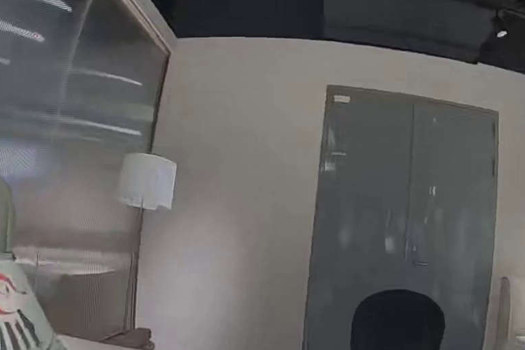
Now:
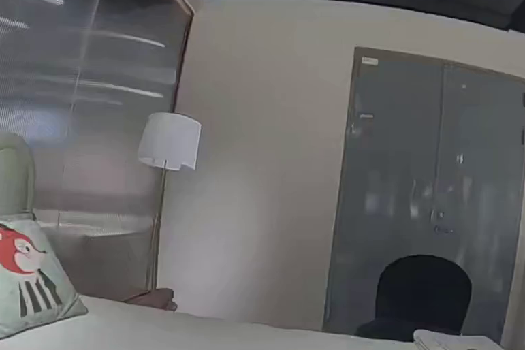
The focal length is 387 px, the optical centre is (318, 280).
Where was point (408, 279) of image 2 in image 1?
[381, 314]
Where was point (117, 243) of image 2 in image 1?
[96, 282]
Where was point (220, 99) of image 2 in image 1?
[197, 138]
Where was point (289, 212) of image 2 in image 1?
[264, 250]
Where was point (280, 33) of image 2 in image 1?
[255, 72]
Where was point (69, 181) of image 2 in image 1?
[48, 220]
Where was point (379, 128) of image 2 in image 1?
[352, 165]
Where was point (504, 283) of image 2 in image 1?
[480, 313]
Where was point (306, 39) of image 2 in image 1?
[280, 78]
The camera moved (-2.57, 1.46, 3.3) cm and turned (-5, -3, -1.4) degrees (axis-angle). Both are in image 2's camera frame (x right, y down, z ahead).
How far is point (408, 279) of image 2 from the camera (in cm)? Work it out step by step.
Same point in image 1: (381, 314)
Lens distortion: small
With the camera's turn undone = (381, 314) rotated by (5, 3, 1.4) degrees = (401, 282)
Disparity in x = 401 − 408 = -7 px, too small to triangulate
Depth ≈ 199.7 cm
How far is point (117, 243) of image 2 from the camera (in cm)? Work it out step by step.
Same point in image 1: (96, 282)
Lens distortion: too large to triangulate
Depth ≈ 230.1 cm
